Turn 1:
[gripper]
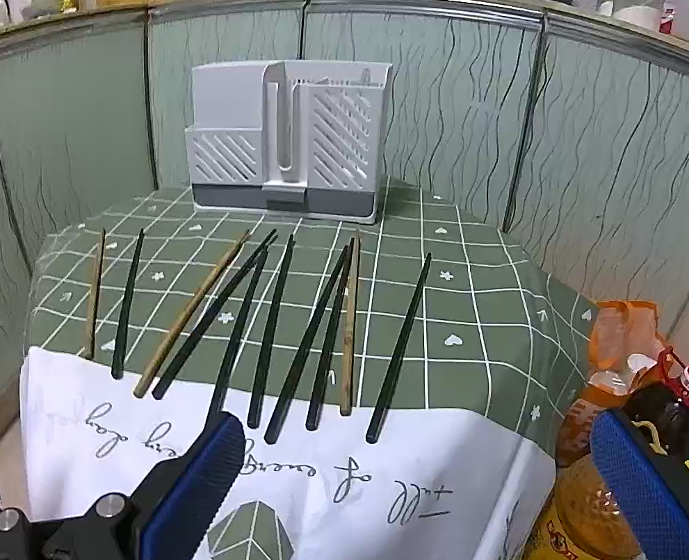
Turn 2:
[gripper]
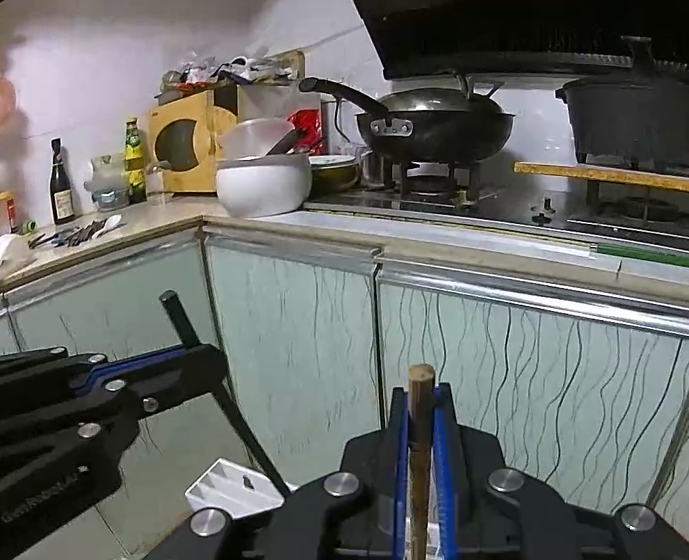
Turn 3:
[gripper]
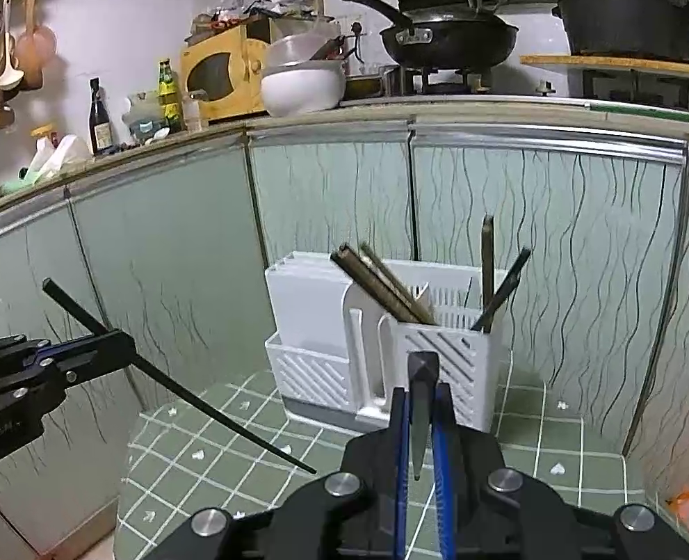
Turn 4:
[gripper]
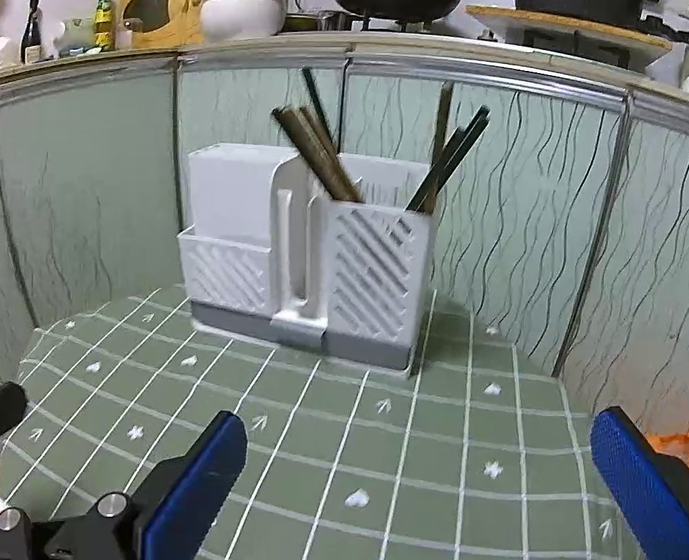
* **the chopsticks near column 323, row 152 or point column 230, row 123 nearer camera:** the chopsticks near column 323, row 152
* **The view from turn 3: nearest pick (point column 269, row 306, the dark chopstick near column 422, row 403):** the dark chopstick near column 422, row 403
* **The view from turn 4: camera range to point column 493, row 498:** 27.0 cm
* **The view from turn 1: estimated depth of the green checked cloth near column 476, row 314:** 37.3 cm
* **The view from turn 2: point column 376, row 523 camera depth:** 7.2 cm
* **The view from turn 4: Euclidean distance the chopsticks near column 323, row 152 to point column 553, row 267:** 46.2 cm
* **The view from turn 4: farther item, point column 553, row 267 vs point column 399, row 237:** point column 553, row 267
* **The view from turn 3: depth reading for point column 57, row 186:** 65.4 cm
